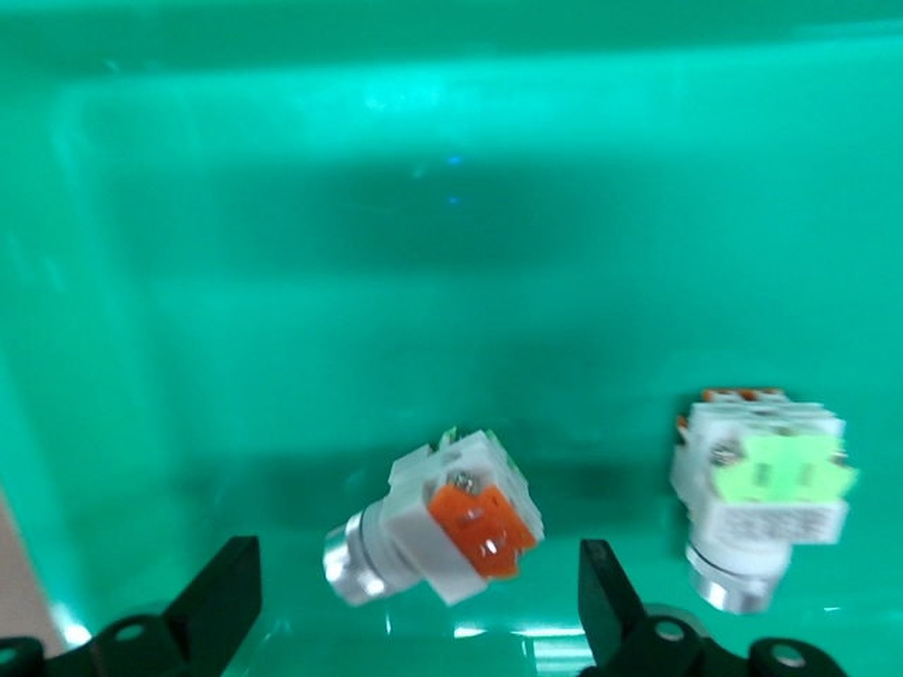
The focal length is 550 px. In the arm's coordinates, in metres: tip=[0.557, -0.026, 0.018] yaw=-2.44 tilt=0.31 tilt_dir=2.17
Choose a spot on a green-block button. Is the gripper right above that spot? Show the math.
Green-block button: pixel (764, 495)
Going straight down, the gripper lands at: (421, 551)
Error right in the picture ≈ 0.095 m
Error up in the picture ≈ 0.024 m
Picture right, in the arm's axes = (cos(yaw), sin(yaw)) = (cos(-2.44), sin(-2.44)) = (-0.764, -0.645)
Picture up, in the arm's axes = (-sin(yaw), cos(yaw)) = (0.645, -0.764)
Move = error right × picture right + error up × picture up = 0.095 × (-0.764, -0.645) + 0.024 × (0.645, -0.764) = (-0.057, -0.080) m
Target = tip + move = (0.557, -0.026) + (-0.057, -0.080) = (0.500, -0.106) m
Length of the move = √((-0.057)² + (-0.080)²) = 0.098 m
Lined up (within 0.02 m)? 0.098 ≥ 0.02, so no
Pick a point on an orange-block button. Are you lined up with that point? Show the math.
Orange-block button: pixel (439, 525)
Going straight down, the gripper lands at: (421, 551)
Error right in the picture ≈ 0.006 m
Error up in the picture ≈ 0.016 m
Picture right, in the arm's axes = (cos(yaw), sin(yaw)) = (cos(-2.44), sin(-2.44)) = (-0.764, -0.645)
Picture up, in the arm's axes = (-sin(yaw), cos(yaw)) = (0.645, -0.764)
Move = error right × picture right + error up × picture up = 0.006 × (-0.764, -0.645) + 0.016 × (0.645, -0.764) = (0.006, -0.016) m
Target = tip + move = (0.557, -0.026) + (0.006, -0.016) = (0.563, -0.042) m
Length of the move = √(0.006² + (-0.016)²) = 0.017 m
Lined up (within 0.02 m)? 0.017 < 0.02, so yes
